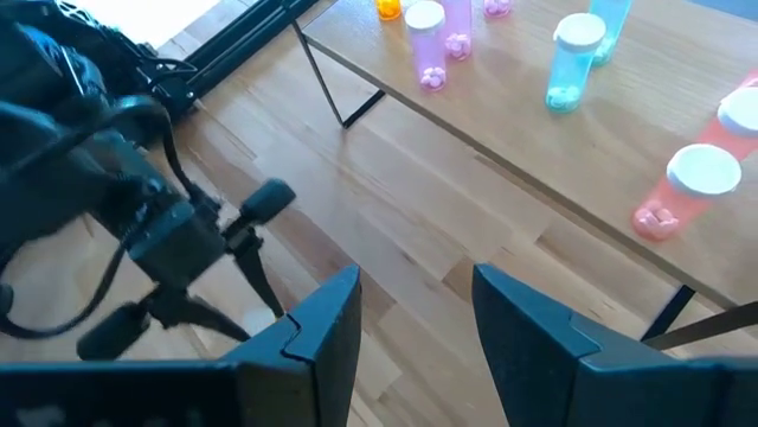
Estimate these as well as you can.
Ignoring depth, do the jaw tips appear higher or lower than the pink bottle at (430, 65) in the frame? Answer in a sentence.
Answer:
In the frame, the jaw tips appear lower than the pink bottle at (430, 65).
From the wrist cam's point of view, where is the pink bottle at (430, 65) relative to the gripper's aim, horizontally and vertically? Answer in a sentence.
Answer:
The end effector points straight at the pink bottle at (430, 65) after shifting 2.2 centimetres to the right and 5.9 centimetres up.
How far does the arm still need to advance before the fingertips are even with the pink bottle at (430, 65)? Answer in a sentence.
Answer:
In the pointing direction, the distance still to close between the jaws and the pink bottle at (430, 65) is 21.7 centimetres.
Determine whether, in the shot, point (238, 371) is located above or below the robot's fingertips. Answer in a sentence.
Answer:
In the shot, point (238, 371) is below the robot's fingertips.
